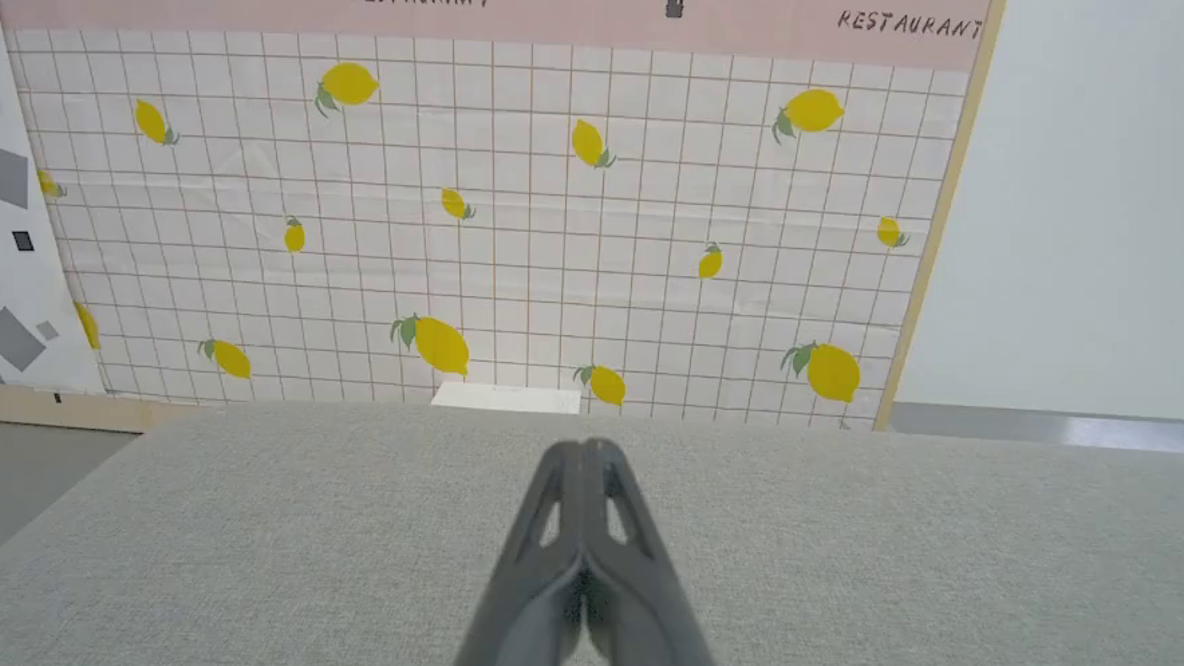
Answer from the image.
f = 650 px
> Which horizontal direction in the frame leads the lemon wallpaper to the white board near <1176, 275>?
right
> Based on the photo, is the lemon wallpaper too wide to grip with fingers that open to 110 centimetres?
no
